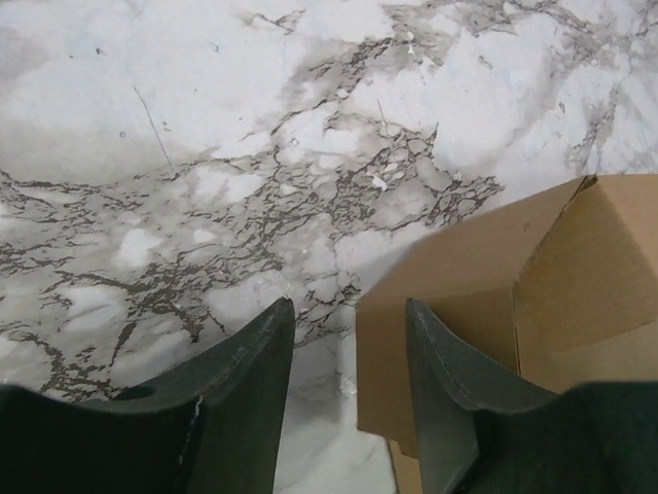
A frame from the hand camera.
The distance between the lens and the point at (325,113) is 21.1 cm.
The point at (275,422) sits 11.7 cm from the camera.
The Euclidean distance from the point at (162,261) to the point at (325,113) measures 10.0 cm.
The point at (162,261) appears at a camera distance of 16.6 cm.
